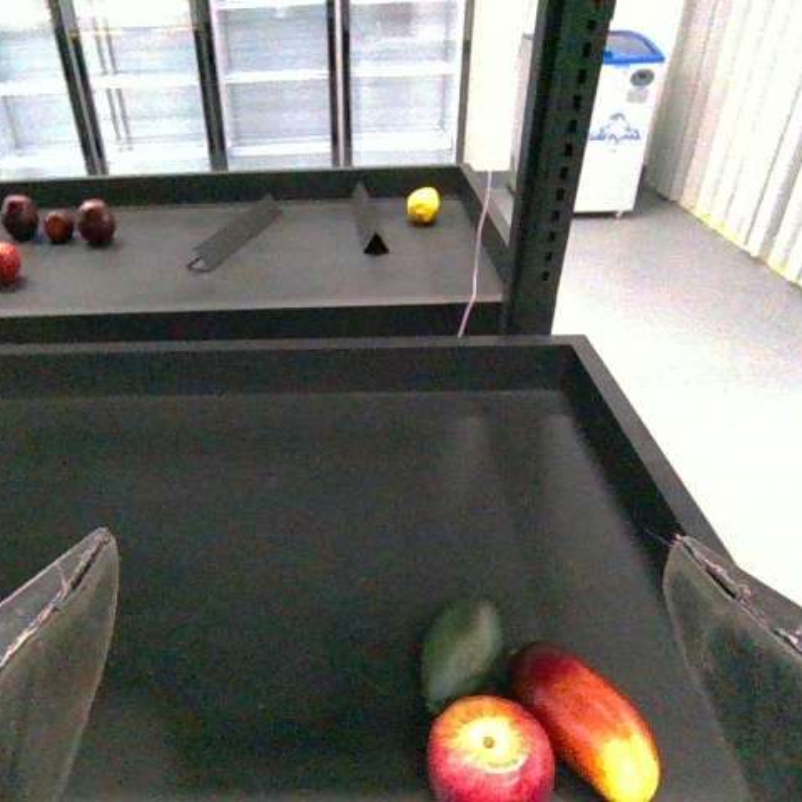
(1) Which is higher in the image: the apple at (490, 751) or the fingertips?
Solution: The fingertips
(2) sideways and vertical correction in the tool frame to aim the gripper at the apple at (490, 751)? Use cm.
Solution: 8.8 cm to the right, 32.2 cm down
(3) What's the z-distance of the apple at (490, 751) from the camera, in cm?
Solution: Around 41.3 cm
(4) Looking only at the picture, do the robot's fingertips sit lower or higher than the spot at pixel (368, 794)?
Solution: Higher
